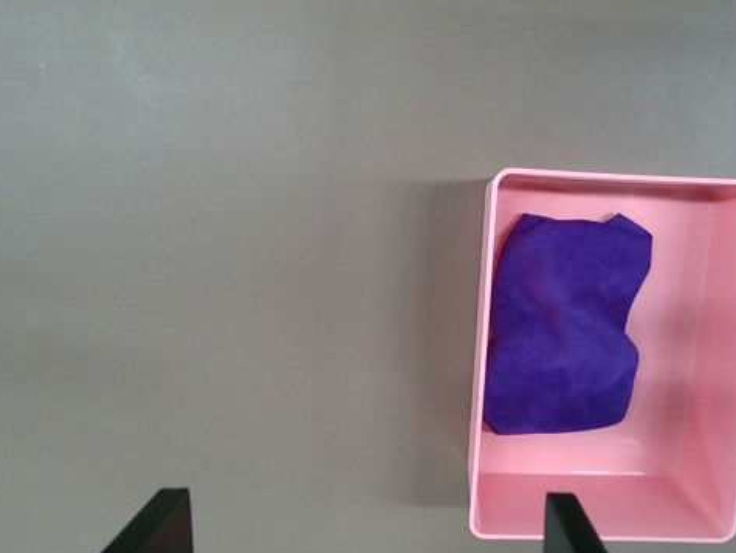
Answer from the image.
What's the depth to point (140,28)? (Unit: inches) Approximately 21.7 inches.
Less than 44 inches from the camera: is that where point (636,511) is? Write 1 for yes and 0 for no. 1
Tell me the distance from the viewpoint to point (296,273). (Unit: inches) I'd say 23.0 inches.
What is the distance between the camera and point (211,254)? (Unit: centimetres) Estimated at 58.4 centimetres.
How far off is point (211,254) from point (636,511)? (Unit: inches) That's roughly 18.8 inches.
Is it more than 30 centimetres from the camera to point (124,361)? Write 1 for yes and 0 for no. 1
